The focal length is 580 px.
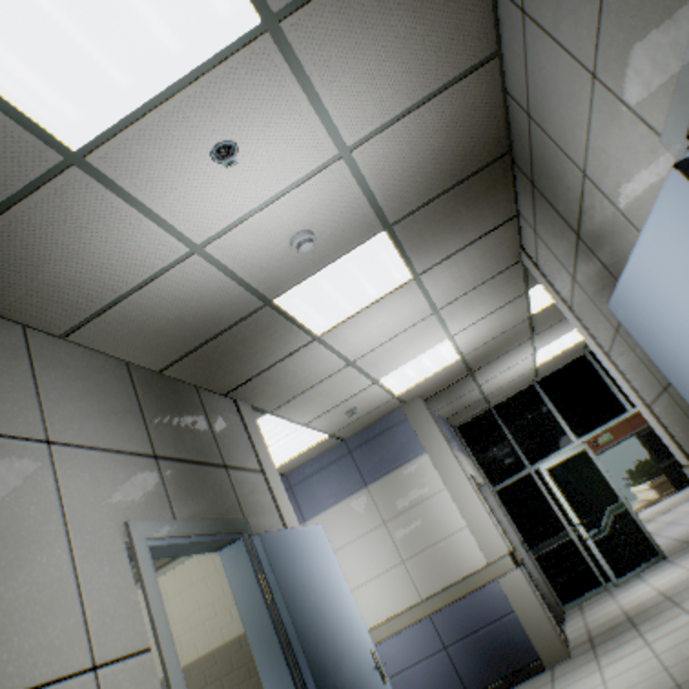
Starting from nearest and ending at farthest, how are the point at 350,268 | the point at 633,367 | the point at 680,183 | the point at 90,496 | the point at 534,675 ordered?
the point at 680,183, the point at 90,496, the point at 350,268, the point at 633,367, the point at 534,675

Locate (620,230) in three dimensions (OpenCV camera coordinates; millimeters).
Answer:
(1461, -626, 3122)

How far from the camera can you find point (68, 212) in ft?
8.43

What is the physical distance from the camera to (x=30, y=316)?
10.1 feet

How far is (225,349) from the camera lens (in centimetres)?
448

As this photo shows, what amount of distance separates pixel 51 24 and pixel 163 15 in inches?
15.2

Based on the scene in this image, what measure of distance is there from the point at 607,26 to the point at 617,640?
6.63 m

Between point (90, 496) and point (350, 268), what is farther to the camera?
point (350, 268)

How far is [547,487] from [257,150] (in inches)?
375

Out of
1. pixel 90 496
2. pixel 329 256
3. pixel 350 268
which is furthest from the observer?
pixel 350 268

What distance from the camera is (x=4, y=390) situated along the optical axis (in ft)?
9.17

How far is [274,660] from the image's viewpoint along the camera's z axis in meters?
4.02

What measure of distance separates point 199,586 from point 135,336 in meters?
2.52

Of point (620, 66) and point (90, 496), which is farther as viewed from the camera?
point (90, 496)

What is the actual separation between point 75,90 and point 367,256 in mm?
2516

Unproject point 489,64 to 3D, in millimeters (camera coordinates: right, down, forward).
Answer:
(789, -1532, 3020)

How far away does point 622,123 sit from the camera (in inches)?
93.0

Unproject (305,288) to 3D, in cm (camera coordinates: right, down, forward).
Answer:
(-29, -43, 424)

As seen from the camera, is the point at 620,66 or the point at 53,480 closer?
the point at 620,66

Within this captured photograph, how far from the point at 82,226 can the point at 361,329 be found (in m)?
3.07

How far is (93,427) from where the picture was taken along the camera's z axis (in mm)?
3316

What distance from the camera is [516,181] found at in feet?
14.1

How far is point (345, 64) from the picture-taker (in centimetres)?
255
